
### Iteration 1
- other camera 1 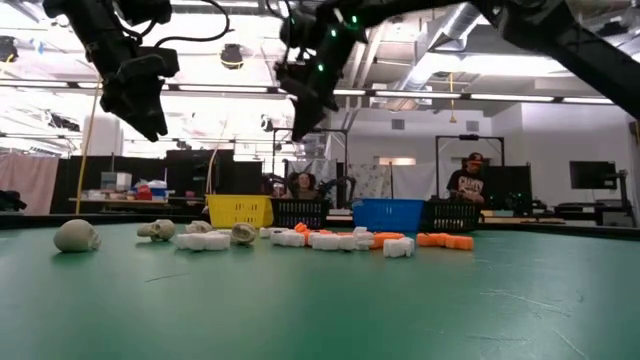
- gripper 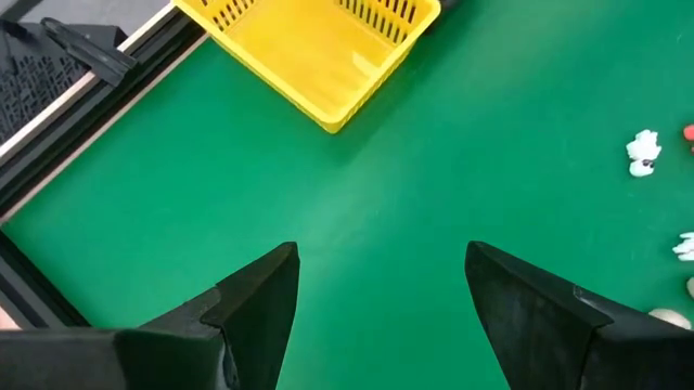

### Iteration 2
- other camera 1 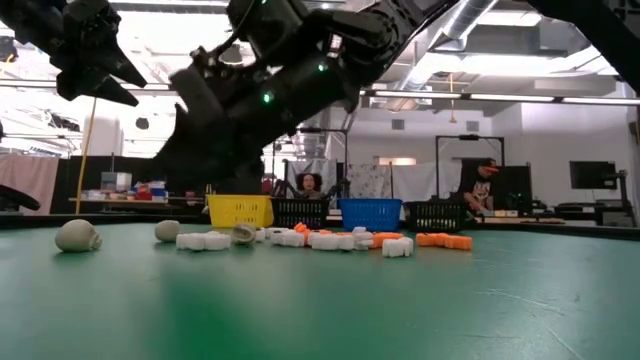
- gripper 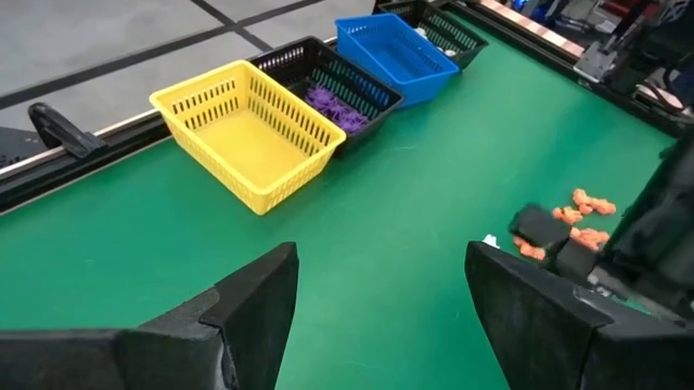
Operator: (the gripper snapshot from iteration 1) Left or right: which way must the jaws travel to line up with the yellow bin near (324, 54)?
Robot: Relative to the end effector, the yellow bin near (324, 54) falls on the left.
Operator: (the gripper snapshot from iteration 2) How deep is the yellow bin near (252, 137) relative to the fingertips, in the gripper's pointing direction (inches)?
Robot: Along where the gripper points, the separation between its tips and the yellow bin near (252, 137) is 10.7 in.
